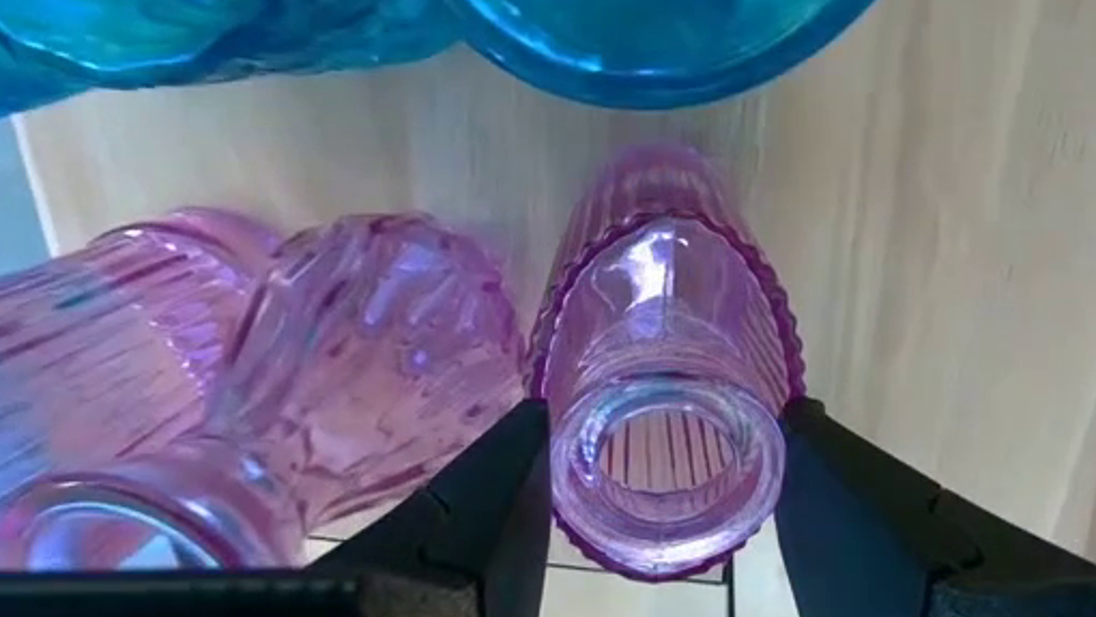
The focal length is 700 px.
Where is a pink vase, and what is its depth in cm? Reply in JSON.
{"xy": [667, 349], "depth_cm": 10.6}
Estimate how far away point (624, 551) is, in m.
0.106
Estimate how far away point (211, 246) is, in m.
0.178
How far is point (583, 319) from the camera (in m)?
0.115
